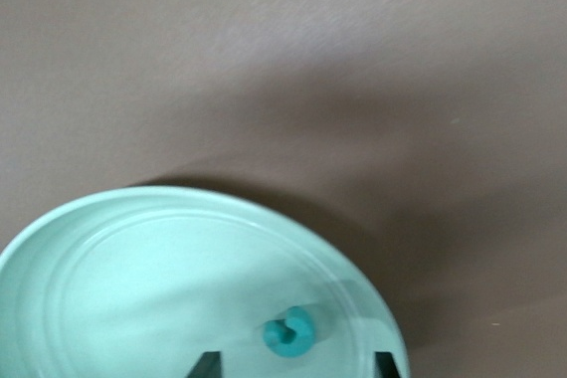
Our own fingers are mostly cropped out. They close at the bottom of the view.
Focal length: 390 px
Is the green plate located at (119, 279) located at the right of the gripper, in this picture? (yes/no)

no

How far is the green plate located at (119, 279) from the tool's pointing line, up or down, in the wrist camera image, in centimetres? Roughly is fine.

up by 4

